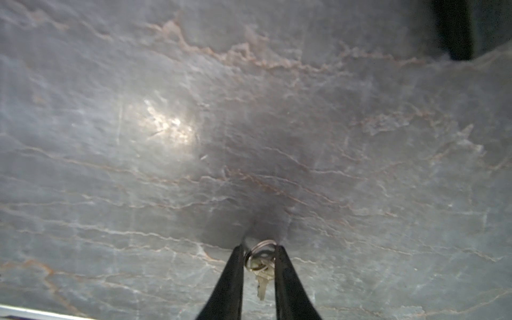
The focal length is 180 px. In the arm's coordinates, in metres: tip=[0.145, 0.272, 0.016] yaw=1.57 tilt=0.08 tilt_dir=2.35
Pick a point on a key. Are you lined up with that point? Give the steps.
Key: at (262, 279)
Going straight down, the gripper lands at: (256, 245)
Error right in the picture: about 0.004 m
Error up in the picture: about -0.028 m
Picture right, in the arm's axes = (cos(yaw), sin(yaw)) = (cos(1.57), sin(1.57)) = (0.001, 1.000)
Picture up, in the arm's axes = (-sin(yaw), cos(yaw)) = (-1.000, 0.001)
Move = error right * picture right + error up * picture up = 0.004 * (0.001, 1.000) + (-0.028) * (-1.000, 0.001) = (0.028, 0.004) m
Target = tip + move = (0.145, 0.272) + (0.028, 0.004) = (0.173, 0.276) m
Length of the move = sqrt(0.028^2 + 0.004^2) = 0.028 m
Lined up (within 0.02 m)? 0.028 >= 0.02, so no
